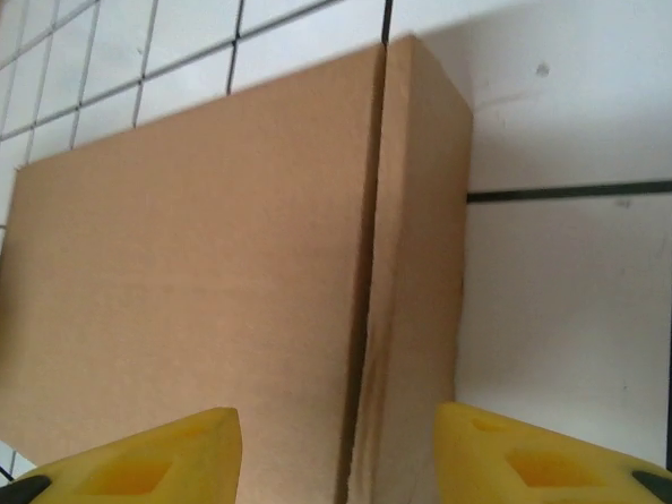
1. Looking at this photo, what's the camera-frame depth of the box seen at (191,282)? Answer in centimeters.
15.2 cm
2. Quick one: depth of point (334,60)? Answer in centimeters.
12.9 cm
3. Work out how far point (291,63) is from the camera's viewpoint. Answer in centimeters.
22.1 cm
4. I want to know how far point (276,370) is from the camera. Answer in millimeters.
123 mm
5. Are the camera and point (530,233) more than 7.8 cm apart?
yes
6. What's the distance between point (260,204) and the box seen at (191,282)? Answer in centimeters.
3.9 cm
